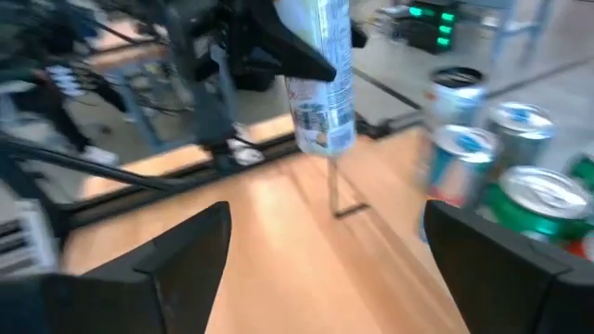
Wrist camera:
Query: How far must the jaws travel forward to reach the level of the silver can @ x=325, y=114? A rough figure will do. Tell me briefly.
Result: 16 cm or so.
